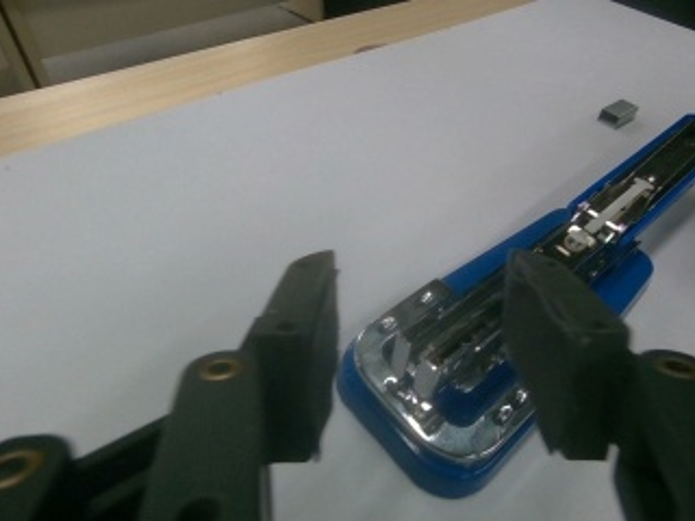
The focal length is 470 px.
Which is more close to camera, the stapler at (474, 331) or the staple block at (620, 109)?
The stapler.
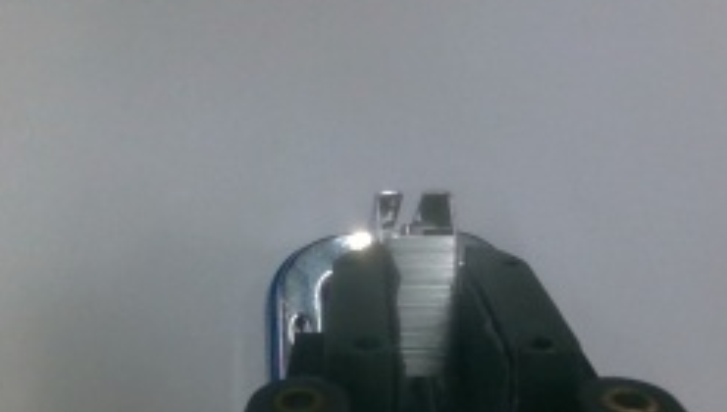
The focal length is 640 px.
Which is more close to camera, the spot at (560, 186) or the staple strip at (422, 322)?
The staple strip at (422, 322).
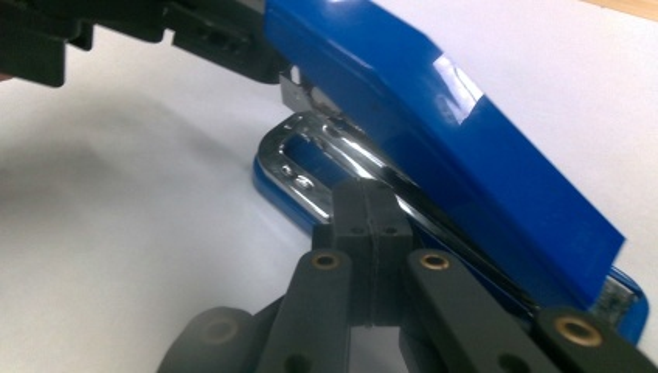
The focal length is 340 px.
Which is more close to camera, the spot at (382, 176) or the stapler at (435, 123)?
The stapler at (435, 123).
